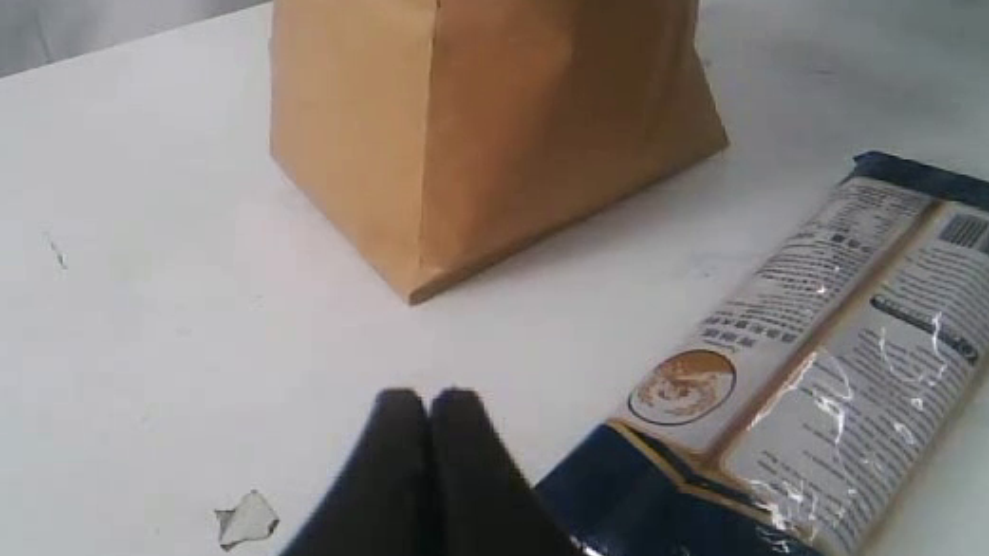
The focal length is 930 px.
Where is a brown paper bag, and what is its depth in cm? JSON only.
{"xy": [494, 23], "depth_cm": 35.6}
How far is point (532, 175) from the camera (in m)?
0.413
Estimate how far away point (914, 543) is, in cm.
29.8
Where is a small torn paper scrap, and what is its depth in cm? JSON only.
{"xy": [249, 517], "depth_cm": 33.2}
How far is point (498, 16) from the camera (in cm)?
35.4
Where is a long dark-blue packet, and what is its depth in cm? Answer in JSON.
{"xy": [836, 386], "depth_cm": 32.0}
